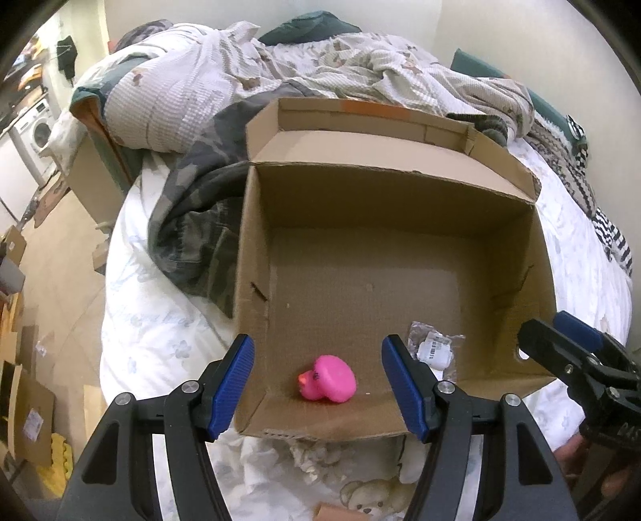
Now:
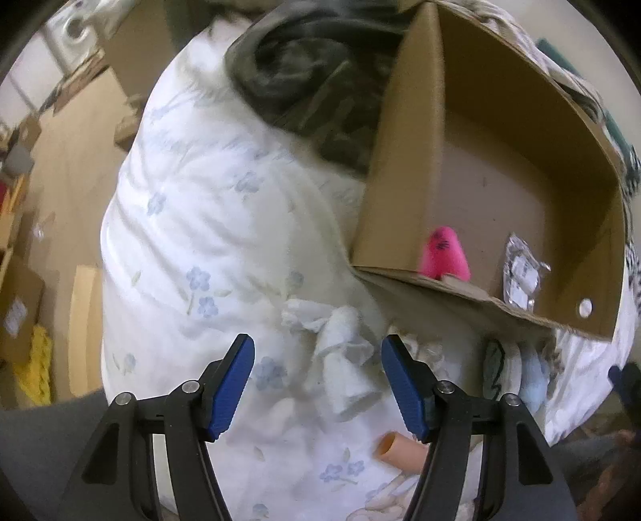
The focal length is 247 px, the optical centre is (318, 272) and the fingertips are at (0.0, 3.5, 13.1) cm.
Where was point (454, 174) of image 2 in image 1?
[337, 294]
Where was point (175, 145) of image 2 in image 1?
[132, 319]
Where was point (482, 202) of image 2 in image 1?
[371, 308]
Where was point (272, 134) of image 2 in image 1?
[192, 303]
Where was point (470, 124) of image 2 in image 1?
[357, 231]
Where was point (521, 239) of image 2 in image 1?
[424, 324]
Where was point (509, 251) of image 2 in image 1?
[412, 340]
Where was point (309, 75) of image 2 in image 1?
[200, 256]
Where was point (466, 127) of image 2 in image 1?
[349, 239]
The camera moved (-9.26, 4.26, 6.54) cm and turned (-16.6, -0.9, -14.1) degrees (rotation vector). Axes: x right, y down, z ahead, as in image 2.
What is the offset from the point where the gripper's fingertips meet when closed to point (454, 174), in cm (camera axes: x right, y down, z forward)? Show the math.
In image 1: (337, 294)
Lens distortion: too large to triangulate
Depth ≈ 17.9 cm
Right of the camera ≈ 11.9 cm
Down from the camera ≈ -8.6 cm
From the fingertips = (right, down, depth) - fingertips = (11.9, -8.6, 17.9) - (0.0, 3.5, 13.1) = (11.9, -12.1, 4.8) cm
Between the fingers? no
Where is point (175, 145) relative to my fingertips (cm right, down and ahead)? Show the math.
In image 1: (132, 319)
Lens distortion: too large to triangulate
Depth ≈ 16.5 cm
Right of the camera ≈ -12.2 cm
Down from the camera ≈ -10.9 cm
From the fingertips = (right, down, depth) - fingertips = (-12.2, -10.9, 16.5) - (0.0, 3.5, 13.1) = (-12.2, -14.4, 3.4) cm
Between the fingers? no
